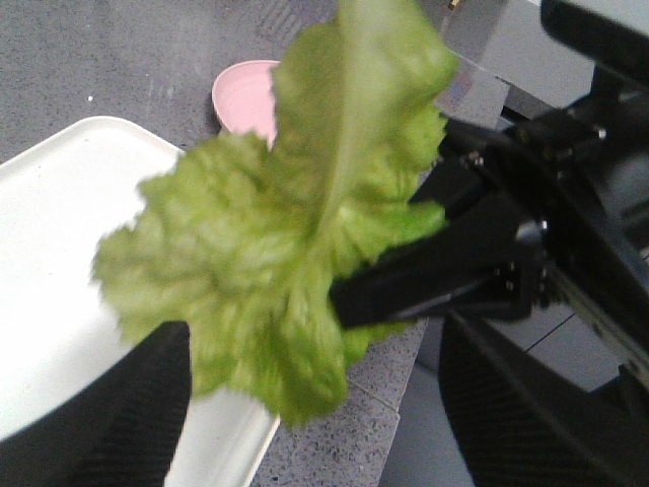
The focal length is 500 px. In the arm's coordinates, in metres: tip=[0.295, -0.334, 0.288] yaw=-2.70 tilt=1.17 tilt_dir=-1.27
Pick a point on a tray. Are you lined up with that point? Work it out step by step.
Tray: at (68, 192)
Spot straight below the gripper: below the image
Error right in the image: about -0.121 m
Error up in the image: about 0.228 m
Image right, in the arm's axes = (cos(yaw), sin(yaw)) = (cos(-2.70), sin(-2.70)) = (-0.904, -0.427)
Image up, in the arm's axes = (-sin(yaw), cos(yaw)) = (0.427, -0.904)
Move = error right * image right + error up * image up = -0.121 * (-0.904, -0.427) + 0.228 * (0.427, -0.904) = (0.207, -0.154) m
Goal = tip + move = (0.295, -0.334) + (0.207, -0.154) = (0.502, -0.488) m
Distance to move = sqrt(0.207^2 + (-0.154)^2) = 0.258 m
Lined up (within 0.02 m)? 0.258 >= 0.02, so no
